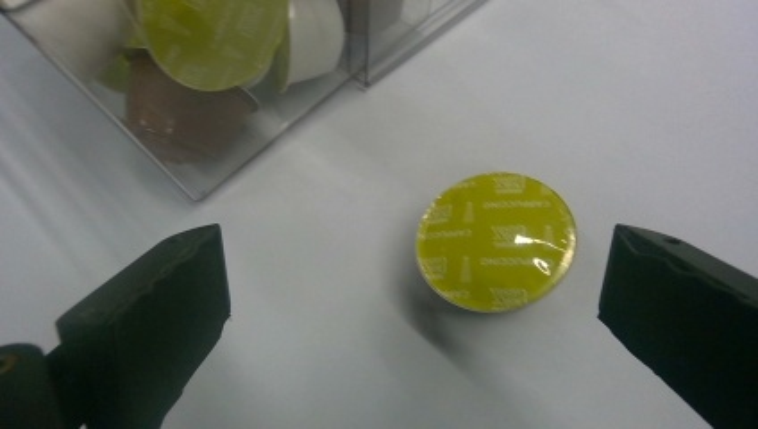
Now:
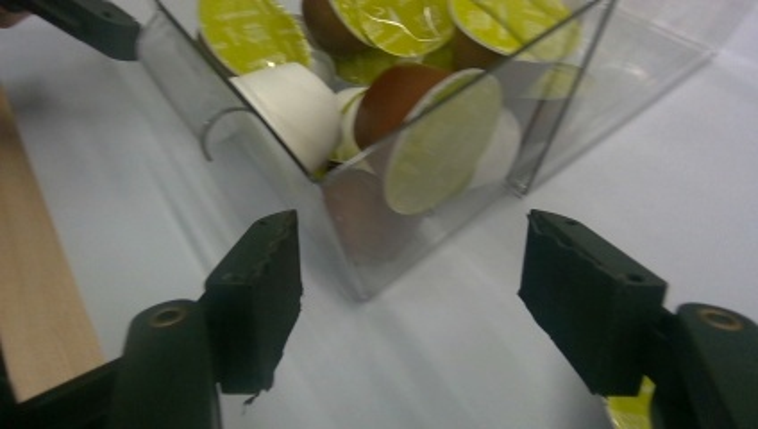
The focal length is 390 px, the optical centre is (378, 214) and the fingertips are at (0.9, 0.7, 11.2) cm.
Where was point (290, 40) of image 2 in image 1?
out of view
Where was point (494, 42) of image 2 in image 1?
out of view
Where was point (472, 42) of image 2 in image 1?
out of view
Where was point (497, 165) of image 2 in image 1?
[320, 51]
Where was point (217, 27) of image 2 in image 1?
out of view
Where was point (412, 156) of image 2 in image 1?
[169, 8]
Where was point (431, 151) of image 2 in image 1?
[196, 5]
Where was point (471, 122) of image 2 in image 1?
out of view
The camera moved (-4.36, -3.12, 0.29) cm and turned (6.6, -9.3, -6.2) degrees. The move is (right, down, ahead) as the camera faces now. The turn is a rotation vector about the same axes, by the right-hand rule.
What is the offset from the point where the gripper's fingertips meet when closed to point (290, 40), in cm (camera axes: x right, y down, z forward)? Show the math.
Match in image 1: out of view, so can't triangulate
Depth ~ 18.2 cm
Right of the camera = (x - centre x) * depth / focal length = (290 - 378) * 18.2 / 390 = -4.1 cm
Down from the camera = (y - centre y) * depth / focal length = (40 - 214) * 18.2 / 390 = -8.1 cm
From the fingertips = (right, down, depth) - fingertips = (-4.1, -8.1, 18.2) - (0.9, 0.7, 11.2) = (-5.0, -8.8, 7.0) cm
Between the fingers? no
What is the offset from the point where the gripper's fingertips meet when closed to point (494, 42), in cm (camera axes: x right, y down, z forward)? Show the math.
Match in image 1: out of view, so can't triangulate
Depth ~ 14.6 cm
Right of the camera = (x - centre x) * depth / focal length = (494 - 378) * 14.6 / 390 = 4.3 cm
Down from the camera = (y - centre y) * depth / focal length = (42 - 214) * 14.6 / 390 = -6.4 cm
From the fingertips = (right, down, depth) - fingertips = (4.3, -6.4, 14.6) - (0.9, 0.7, 11.2) = (3.4, -7.1, 3.4) cm
Between the fingers? no
